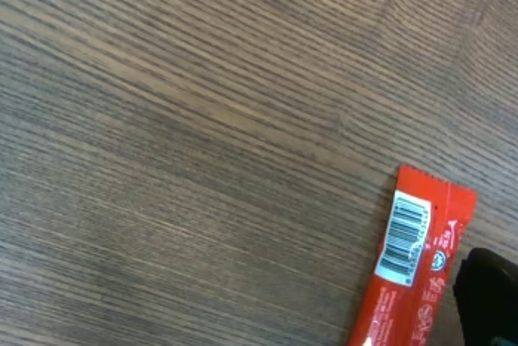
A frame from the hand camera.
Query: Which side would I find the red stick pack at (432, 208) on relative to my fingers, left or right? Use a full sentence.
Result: To line up with the red stick pack, the gripper must shift right.
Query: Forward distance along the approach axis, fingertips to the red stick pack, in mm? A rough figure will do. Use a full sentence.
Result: The forward offset of the red stick pack from the gripper's fingertips along the approach axis is 77 mm.
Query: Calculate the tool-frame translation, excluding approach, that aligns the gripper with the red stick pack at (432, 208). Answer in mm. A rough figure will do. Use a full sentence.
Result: The alignment correction needed for the red stick pack at (432, 208) in the tool frame is 81 mm right and 43 mm down.
